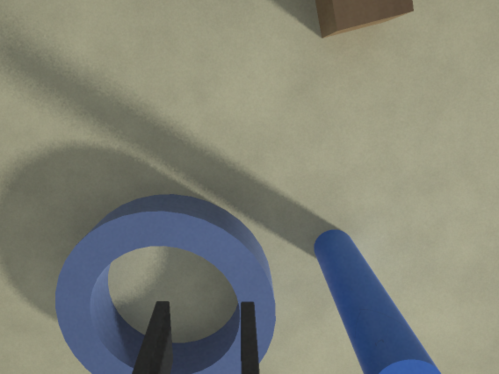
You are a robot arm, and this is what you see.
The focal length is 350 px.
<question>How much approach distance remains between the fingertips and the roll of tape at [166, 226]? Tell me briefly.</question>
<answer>That'd be 2 inches.</answer>
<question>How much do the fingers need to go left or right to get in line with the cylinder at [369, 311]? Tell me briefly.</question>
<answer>I'd say 2 inches to the right.</answer>
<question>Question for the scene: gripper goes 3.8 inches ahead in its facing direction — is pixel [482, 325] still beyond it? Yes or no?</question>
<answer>no</answer>
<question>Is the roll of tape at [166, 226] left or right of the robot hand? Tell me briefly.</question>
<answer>Hmm, left.</answer>
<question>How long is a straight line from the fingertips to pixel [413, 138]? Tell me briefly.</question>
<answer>Approximately 5 inches.</answer>
